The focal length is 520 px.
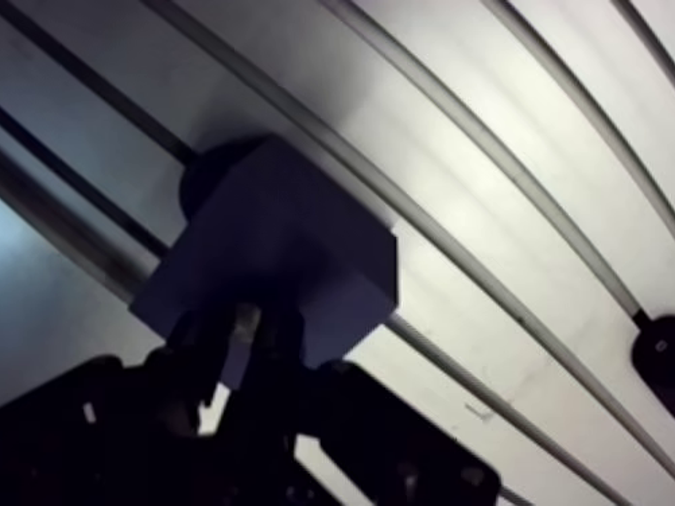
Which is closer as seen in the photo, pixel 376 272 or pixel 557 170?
pixel 376 272

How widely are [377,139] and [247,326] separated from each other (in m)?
0.105

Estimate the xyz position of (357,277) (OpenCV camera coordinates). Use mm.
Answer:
(7, 8, 174)

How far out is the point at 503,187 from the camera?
239 millimetres

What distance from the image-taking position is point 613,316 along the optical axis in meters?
0.266

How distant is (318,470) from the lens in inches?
12.08

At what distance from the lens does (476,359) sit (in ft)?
0.914

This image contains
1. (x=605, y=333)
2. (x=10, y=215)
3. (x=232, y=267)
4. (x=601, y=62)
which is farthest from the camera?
(x=605, y=333)

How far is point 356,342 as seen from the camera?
0.184 m

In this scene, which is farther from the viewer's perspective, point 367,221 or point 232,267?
point 367,221

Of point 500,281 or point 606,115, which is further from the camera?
point 500,281

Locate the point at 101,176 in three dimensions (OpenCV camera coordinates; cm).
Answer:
(-11.9, -3.9, 24.1)

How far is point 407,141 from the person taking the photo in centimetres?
23.1

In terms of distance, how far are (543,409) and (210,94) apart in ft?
0.859

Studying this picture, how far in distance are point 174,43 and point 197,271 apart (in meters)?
0.112

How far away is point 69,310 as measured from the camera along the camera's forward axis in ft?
0.852

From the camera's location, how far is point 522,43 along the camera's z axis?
0.210 meters

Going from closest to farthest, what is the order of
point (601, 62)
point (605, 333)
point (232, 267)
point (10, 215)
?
1. point (232, 267)
2. point (601, 62)
3. point (10, 215)
4. point (605, 333)

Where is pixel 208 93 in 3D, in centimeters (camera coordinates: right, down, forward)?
(-5.9, -7.3, 22.4)

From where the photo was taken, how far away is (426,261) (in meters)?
0.256

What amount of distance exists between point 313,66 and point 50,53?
13.6 cm

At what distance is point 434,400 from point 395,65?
0.614 feet

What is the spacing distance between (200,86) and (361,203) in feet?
0.307
